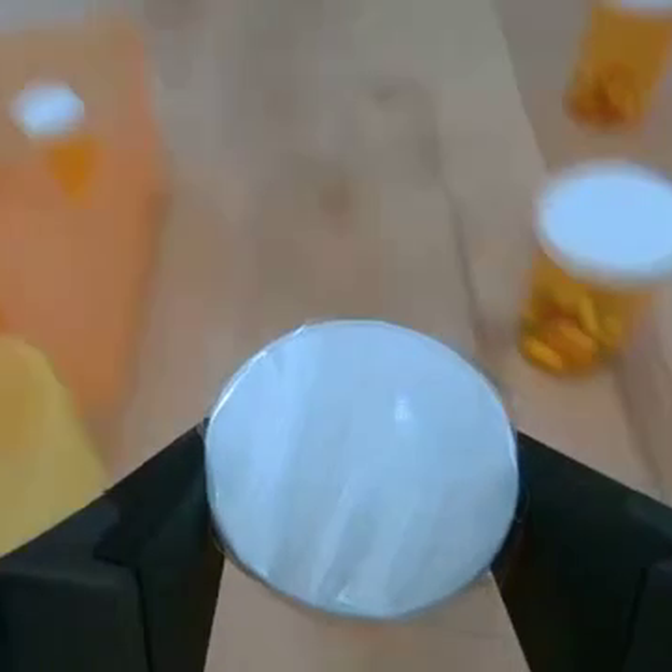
**Question:** What does the round white cap at x=361, y=447 measure across?
[A] 67 mm
[B] 44 mm
**Answer:** B

